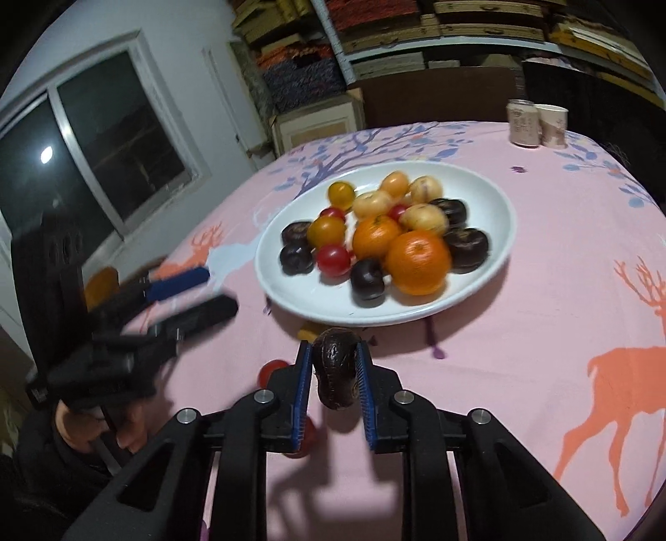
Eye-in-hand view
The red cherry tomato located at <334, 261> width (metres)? Somewhere near 0.030 metres.
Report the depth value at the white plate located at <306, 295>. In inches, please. Depth: 8.9 inches.
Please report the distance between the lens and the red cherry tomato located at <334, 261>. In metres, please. Roughly 0.214 metres from the viewpoint.
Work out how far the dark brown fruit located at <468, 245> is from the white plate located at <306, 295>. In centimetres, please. Approximately 14.2 centimetres.
